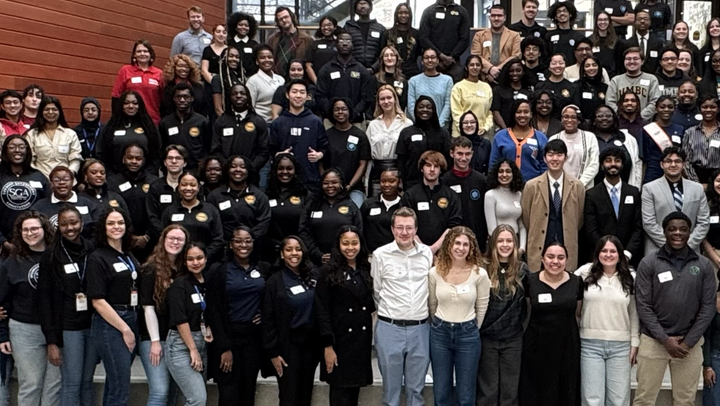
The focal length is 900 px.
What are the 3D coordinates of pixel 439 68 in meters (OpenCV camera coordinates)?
(0.81, -1.37, 9.21)

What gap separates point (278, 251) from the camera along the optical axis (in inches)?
282

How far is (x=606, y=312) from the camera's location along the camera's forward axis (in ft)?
19.3

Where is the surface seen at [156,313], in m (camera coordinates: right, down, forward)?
(-1.33, 0.73, 5.89)

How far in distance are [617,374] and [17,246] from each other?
163 inches

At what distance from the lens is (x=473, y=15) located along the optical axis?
17.5m

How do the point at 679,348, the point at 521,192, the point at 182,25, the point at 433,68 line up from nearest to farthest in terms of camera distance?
1. the point at 679,348
2. the point at 521,192
3. the point at 433,68
4. the point at 182,25

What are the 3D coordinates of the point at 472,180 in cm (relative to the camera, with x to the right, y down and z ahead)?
(91, -18, 718)

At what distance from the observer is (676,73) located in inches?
342

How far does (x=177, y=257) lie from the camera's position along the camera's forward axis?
19.6 ft

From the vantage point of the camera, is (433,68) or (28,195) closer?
(28,195)

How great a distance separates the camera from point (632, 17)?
10.3 meters

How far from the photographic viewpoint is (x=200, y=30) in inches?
389

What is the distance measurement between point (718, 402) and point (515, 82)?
385 centimetres

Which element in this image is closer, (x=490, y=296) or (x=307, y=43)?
(x=490, y=296)

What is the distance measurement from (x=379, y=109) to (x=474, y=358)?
3.02 m

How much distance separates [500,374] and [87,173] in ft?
11.4

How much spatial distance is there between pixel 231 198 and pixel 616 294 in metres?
3.05

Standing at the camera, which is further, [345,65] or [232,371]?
[345,65]

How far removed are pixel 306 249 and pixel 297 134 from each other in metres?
1.67

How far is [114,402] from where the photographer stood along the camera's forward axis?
19.5 ft

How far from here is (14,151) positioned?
23.3 feet

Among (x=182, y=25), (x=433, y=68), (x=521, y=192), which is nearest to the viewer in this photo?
(x=521, y=192)
